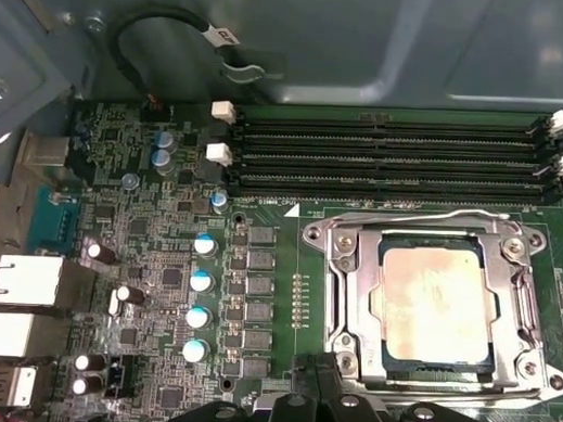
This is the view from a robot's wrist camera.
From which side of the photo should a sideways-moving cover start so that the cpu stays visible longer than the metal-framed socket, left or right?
Left
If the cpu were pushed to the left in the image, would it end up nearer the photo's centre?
Yes
